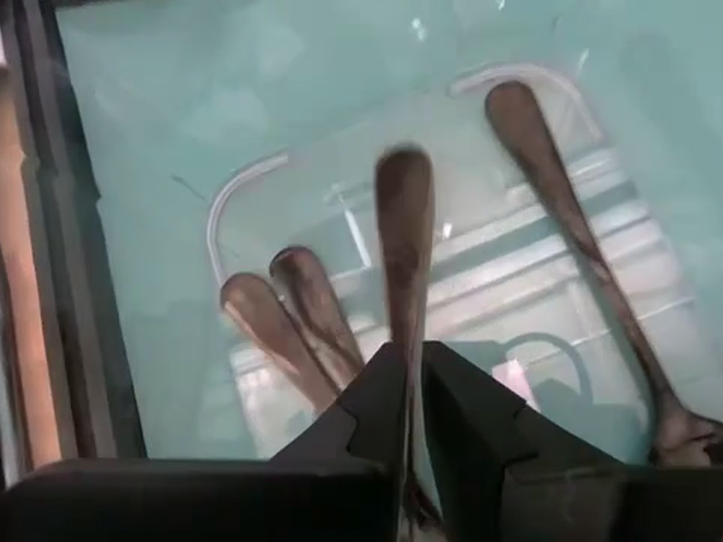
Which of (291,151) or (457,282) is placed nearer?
(457,282)

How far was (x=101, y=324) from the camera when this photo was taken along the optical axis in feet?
0.571

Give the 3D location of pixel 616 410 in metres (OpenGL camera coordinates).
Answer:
(0.077, -0.042, -0.144)

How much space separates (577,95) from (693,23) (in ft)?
0.156

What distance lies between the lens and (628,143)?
165 mm

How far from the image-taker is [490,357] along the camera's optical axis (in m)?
0.154

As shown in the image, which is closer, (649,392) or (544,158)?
(649,392)

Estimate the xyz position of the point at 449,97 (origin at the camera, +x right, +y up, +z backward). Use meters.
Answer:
(0.032, 0.063, -0.178)

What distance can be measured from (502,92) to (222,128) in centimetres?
10.6

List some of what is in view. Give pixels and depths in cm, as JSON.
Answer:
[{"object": "black spoon", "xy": [404, 226], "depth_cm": 16.8}]

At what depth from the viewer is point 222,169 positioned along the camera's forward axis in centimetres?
18.6

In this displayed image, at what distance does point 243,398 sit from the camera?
16.5 centimetres

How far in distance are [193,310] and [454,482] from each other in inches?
4.91

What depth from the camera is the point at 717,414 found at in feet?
0.469

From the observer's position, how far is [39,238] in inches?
7.02

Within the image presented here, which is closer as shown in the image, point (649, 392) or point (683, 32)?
point (649, 392)

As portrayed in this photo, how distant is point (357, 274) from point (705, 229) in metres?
0.114

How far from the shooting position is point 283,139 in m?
0.185
